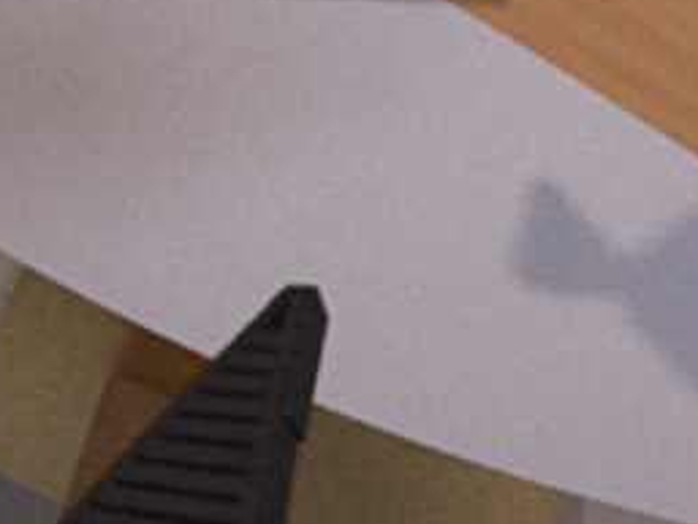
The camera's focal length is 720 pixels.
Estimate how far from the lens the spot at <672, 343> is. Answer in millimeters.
272 millimeters

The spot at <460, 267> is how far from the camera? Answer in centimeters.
25.7 centimeters

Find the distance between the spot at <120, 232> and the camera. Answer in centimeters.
28.1 centimeters

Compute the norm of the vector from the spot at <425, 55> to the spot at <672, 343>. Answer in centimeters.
16.4 centimeters

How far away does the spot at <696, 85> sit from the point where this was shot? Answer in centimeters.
17.8 centimeters

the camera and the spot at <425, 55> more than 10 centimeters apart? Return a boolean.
True

